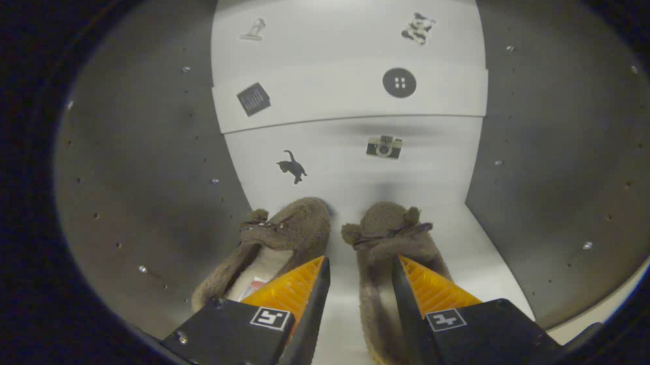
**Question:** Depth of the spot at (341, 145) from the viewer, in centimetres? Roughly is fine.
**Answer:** 26 centimetres

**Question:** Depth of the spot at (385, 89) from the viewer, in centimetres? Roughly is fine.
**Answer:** 21 centimetres

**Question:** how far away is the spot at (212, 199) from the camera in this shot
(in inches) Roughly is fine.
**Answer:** 9 inches

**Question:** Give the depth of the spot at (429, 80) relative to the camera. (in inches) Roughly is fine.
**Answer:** 8 inches

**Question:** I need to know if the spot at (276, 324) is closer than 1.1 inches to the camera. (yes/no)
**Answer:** No

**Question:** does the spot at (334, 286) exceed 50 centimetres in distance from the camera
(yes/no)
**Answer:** No

